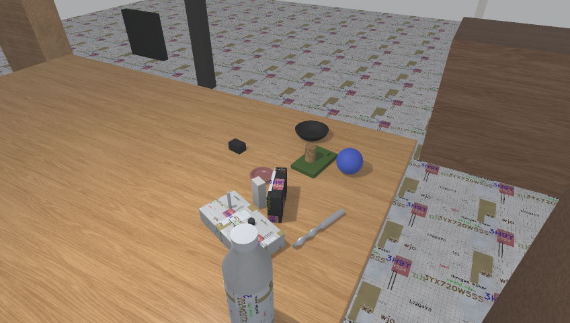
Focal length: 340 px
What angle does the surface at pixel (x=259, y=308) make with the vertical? ~0°
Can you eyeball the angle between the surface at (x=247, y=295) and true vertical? ~0°
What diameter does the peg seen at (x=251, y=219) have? ~1 centimeter
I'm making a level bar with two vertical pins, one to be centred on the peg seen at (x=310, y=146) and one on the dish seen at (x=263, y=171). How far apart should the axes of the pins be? ~12 centimeters
